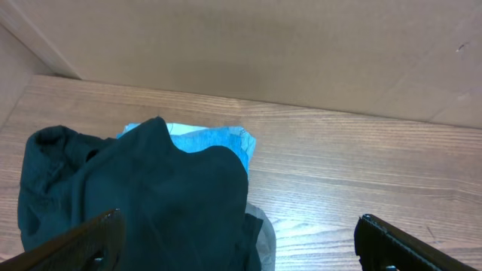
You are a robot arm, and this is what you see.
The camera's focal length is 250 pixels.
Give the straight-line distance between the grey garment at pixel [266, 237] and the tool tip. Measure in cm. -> 29.0 centimetres.
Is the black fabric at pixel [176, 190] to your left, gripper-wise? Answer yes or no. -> Yes.
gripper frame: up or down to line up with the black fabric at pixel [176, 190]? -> Down.
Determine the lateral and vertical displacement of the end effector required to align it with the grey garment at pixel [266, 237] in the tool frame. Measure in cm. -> 3.7 centimetres right, then 21.9 centimetres down.
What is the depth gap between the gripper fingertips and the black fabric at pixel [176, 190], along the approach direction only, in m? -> 0.152 metres.
